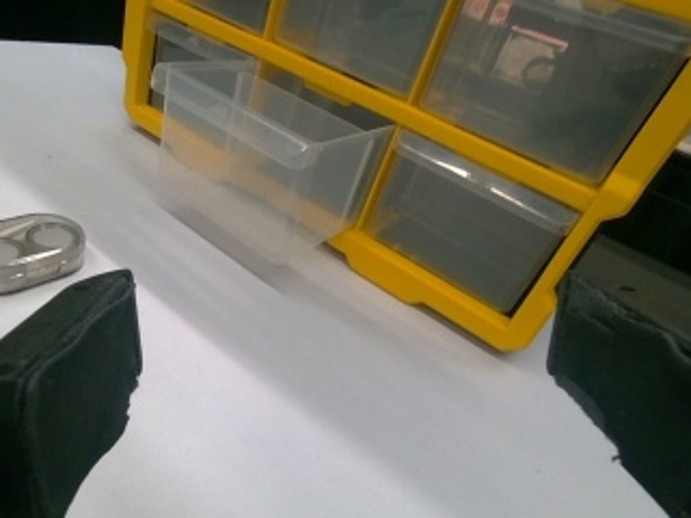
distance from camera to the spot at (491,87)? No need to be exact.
Approximately 28 centimetres
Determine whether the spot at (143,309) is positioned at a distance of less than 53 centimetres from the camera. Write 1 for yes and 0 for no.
1
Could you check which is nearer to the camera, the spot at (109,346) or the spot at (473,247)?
The spot at (109,346)
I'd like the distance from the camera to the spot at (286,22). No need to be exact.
Approximately 33 centimetres
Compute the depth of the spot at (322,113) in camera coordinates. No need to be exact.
Approximately 30 centimetres
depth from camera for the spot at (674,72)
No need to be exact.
Approximately 24 centimetres
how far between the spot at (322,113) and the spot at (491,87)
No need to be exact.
Approximately 10 centimetres
